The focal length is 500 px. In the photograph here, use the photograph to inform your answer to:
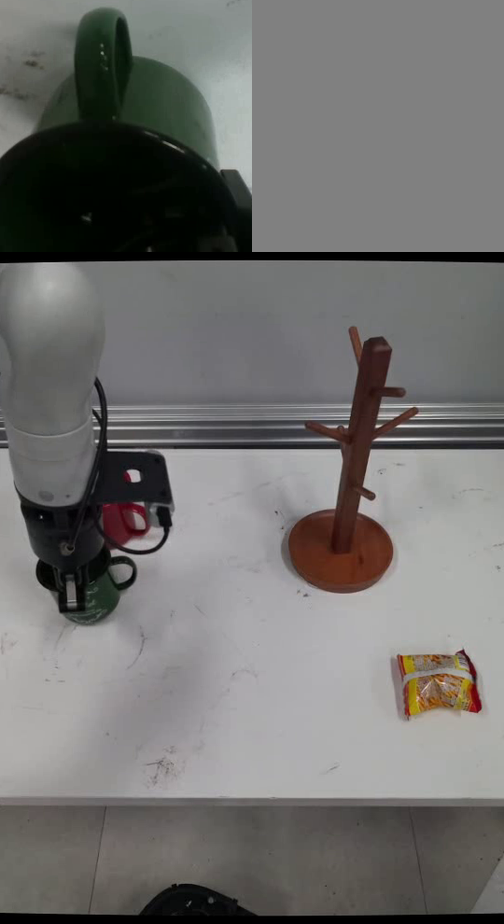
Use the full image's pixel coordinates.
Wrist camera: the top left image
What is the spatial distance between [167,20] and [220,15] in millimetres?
25

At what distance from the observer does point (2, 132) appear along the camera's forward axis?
10.54 inches

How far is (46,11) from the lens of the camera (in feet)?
0.774

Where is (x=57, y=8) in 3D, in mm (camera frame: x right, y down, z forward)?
(-32, -56, 234)

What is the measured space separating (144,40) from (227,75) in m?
0.044

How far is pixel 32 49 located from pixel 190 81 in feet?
0.259

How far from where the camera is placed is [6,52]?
247 mm

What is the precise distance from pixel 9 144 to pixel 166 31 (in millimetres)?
105

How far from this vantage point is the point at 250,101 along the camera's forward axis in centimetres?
24.6

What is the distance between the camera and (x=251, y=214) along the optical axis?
0.460 feet

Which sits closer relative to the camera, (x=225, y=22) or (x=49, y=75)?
(x=225, y=22)

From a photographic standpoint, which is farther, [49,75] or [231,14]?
[49,75]

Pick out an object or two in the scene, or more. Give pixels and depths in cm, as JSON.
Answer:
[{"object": "green handle", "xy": [103, 66], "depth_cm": 13.7}]

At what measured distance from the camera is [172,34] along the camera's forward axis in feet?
0.770

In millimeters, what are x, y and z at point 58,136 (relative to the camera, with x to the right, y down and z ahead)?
(-18, 3, 137)

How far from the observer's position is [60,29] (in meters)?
0.239

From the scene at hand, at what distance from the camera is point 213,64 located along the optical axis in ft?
0.786
